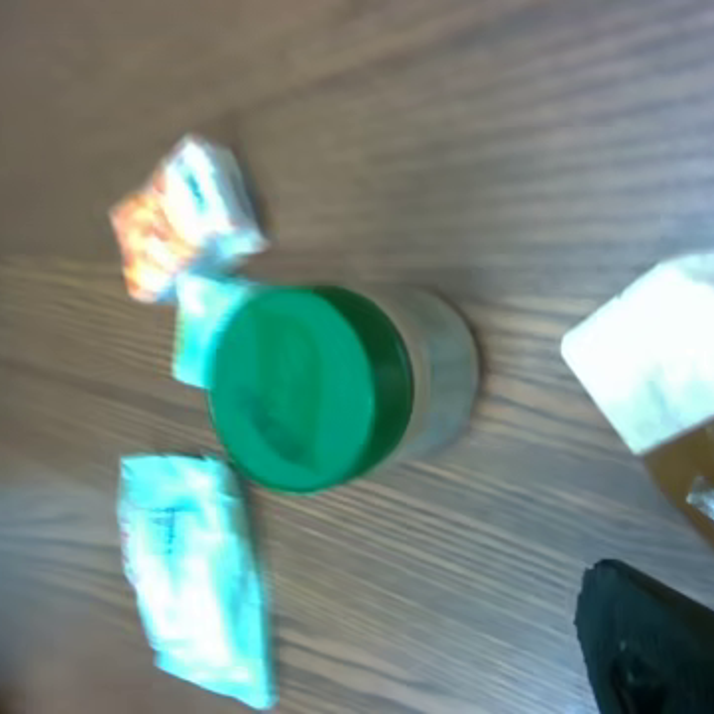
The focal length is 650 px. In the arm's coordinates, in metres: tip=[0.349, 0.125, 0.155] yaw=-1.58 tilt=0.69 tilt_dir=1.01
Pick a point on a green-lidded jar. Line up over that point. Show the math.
Green-lidded jar: pixel (326, 409)
Going straight down, the gripper lands at: (542, 419)
Offset right in the picture ≈ -0.044 m
Offset up in the picture ≈ 0.010 m
Picture right, in the arm's axes = (cos(yaw), sin(yaw)) = (cos(-1.58), sin(-1.58)) = (-0.009, -1.000)
Picture up, in the arm's axes = (-sin(yaw), cos(yaw)) = (1.000, -0.009)
Move = offset right · picture right + offset up · picture up = -0.044 · (-0.009, -1.000) + 0.010 · (1.000, -0.009) = (0.010, 0.044) m
Target = tip + move = (0.349, 0.125) + (0.010, 0.044) = (0.359, 0.169) m
Distance to move = √(0.010² + 0.044²) = 0.045 m
Lined up to begin with (within 0.02 m)? 0.045 ≥ 0.02, so no
